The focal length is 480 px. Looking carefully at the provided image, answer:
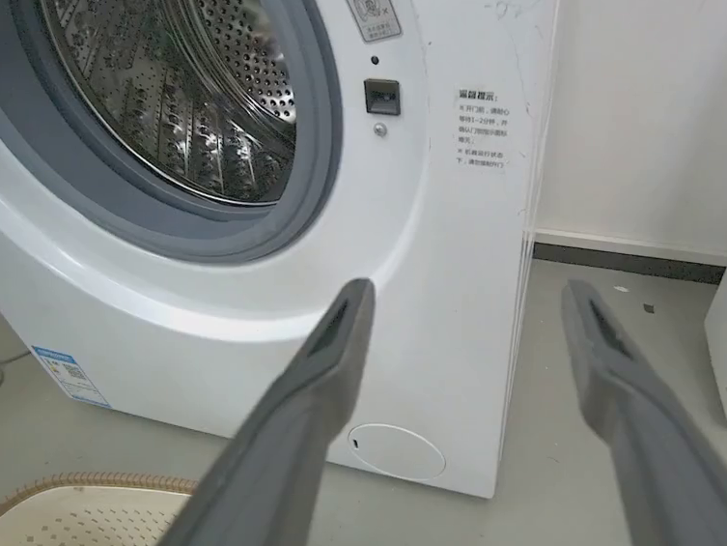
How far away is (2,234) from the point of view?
1.747ft

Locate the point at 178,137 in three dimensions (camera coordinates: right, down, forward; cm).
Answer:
(-25.3, -18.9, 72.0)

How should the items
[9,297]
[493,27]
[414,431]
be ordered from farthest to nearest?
[9,297] → [414,431] → [493,27]

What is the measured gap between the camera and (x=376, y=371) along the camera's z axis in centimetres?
45.4

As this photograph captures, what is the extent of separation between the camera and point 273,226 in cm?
40.8

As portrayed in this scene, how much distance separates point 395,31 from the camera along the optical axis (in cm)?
27.8

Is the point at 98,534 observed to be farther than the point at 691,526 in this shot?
Yes

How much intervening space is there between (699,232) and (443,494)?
24.81 inches

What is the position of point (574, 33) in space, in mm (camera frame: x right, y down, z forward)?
(315, -364, 665)

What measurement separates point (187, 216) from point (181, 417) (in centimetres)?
29.3

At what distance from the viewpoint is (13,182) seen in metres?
0.510

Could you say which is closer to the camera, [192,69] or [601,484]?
[601,484]

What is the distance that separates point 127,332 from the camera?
1.868 ft

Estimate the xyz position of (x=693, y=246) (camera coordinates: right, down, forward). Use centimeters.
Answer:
(60.0, -4.8, 77.2)

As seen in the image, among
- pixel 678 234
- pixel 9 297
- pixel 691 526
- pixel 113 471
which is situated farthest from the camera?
pixel 678 234

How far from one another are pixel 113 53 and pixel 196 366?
0.428m

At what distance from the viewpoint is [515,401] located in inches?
26.34

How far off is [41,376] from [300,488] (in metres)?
0.923

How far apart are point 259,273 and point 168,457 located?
371 millimetres

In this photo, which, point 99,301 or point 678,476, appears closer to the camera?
point 678,476

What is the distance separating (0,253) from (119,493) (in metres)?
0.275

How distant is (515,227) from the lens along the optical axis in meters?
0.303

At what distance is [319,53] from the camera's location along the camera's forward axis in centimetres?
30.6
